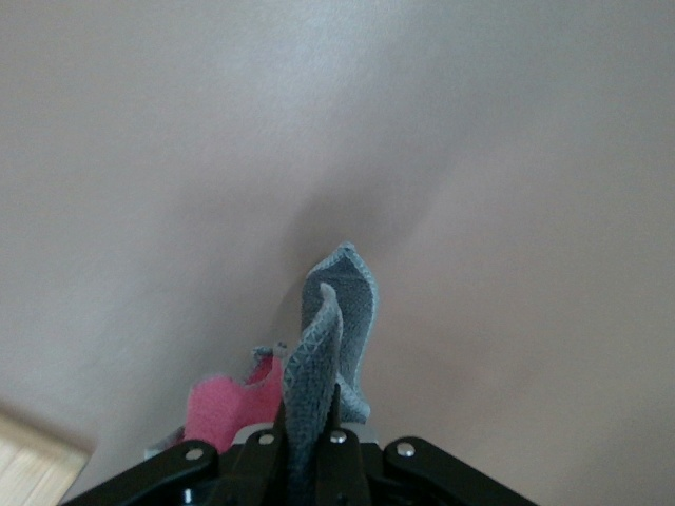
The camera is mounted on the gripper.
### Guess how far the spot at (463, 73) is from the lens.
0.258 meters from the camera.

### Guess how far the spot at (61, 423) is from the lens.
0.286 meters from the camera.

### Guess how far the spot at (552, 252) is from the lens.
0.297 meters from the camera.

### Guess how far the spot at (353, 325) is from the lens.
0.204 meters from the camera.

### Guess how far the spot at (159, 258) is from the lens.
0.266 meters from the camera.

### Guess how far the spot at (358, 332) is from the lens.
0.203 meters from the camera.

